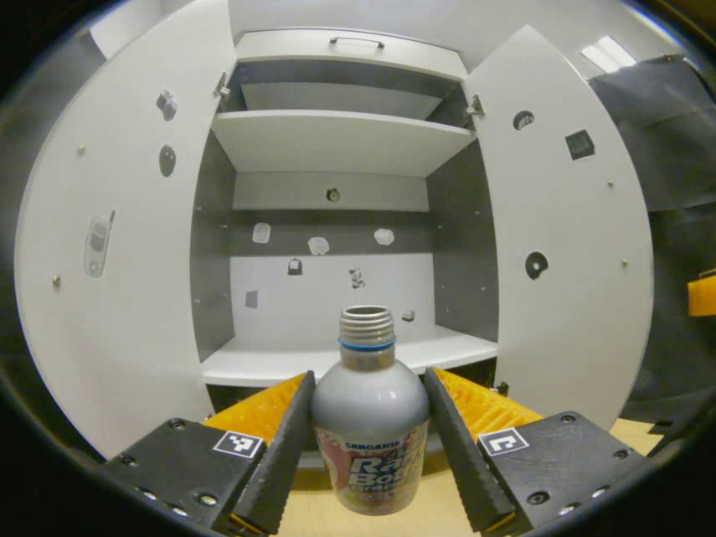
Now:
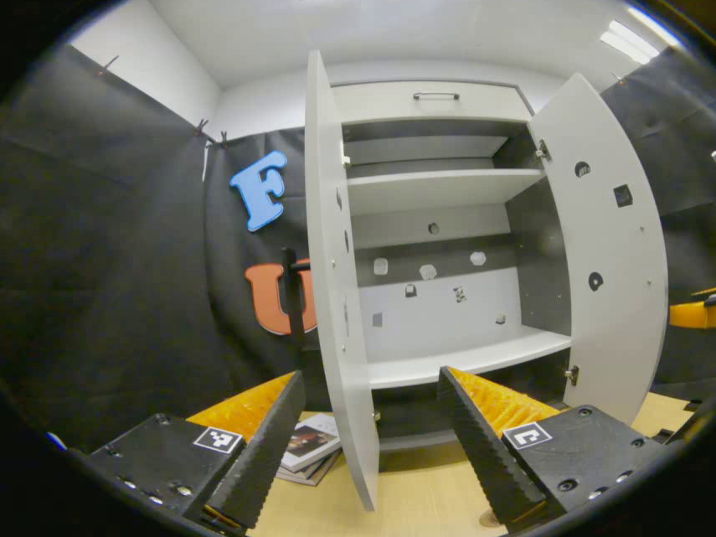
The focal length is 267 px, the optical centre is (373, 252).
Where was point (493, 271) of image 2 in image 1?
[403, 254]
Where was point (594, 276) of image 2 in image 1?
[534, 258]
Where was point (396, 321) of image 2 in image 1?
[274, 303]
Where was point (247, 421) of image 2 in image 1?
on the gripper
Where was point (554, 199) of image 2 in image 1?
[485, 166]
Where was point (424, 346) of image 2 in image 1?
[306, 338]
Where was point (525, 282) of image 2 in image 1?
[441, 272]
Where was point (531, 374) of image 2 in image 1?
hidden
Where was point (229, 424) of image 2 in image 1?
on the gripper
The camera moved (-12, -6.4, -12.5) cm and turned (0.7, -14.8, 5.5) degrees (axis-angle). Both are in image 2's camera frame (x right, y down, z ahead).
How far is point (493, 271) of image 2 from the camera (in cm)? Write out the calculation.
In image 1: (403, 254)
Lens distortion: too large to triangulate
Depth ≈ 72.8 cm
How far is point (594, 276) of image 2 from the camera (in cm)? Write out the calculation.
In image 1: (534, 258)
Lens distortion: too large to triangulate
Depth ≈ 37.9 cm
